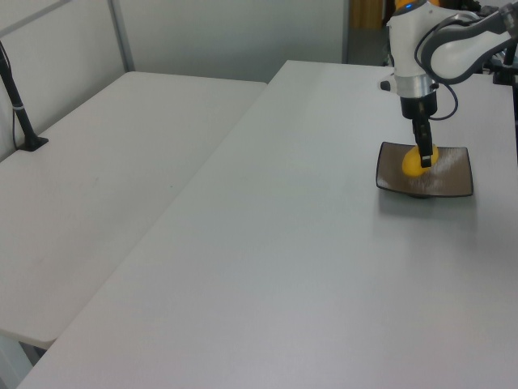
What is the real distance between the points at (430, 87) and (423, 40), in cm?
10.2
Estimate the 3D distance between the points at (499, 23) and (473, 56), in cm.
6.4
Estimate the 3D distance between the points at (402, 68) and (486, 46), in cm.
19.1
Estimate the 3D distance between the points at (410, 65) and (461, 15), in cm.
12.7
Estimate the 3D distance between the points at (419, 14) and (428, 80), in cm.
13.7
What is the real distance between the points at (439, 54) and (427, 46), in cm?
3.4
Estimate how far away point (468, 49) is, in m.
0.868
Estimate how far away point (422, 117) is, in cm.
107.0
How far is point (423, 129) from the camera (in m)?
1.075
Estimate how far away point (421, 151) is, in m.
1.090
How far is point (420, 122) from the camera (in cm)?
107.7
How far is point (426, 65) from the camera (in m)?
0.919
